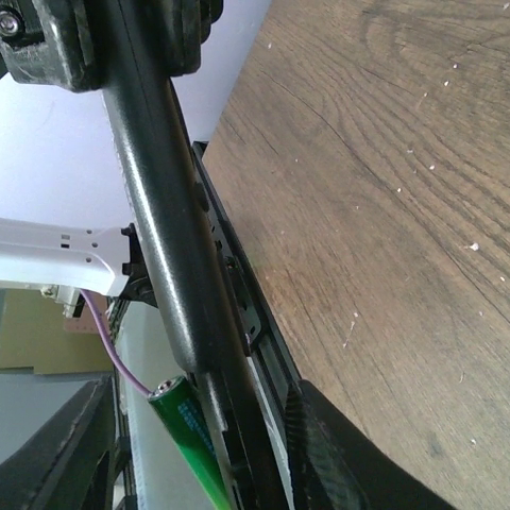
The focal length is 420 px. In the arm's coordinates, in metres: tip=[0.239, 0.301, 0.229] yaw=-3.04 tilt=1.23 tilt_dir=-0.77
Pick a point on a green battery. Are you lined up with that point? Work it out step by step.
Green battery: pixel (173, 401)
Spot straight below the gripper: (217, 404)
Gap right in the picture ≈ 0.000 m
Gap up in the picture ≈ 0.000 m
Picture right, in the arm's axes = (cos(yaw), sin(yaw)) = (cos(-3.04), sin(-3.04)) = (-0.995, -0.101)
Picture up, in the arm's axes = (-sin(yaw), cos(yaw)) = (0.101, -0.995)
Move = gap right · picture right + gap up · picture up = 0.000 · (-0.995, -0.101) + 0.000 · (0.101, -0.995) = (0.000, 0.000) m
Target = tip + move = (0.239, 0.301) + (0.000, 0.000) = (0.239, 0.301) m
Length of the move = √(0.000² + 0.000²) = 0.000 m
Lined up (within 0.02 m)? 0.000 < 0.02, so yes
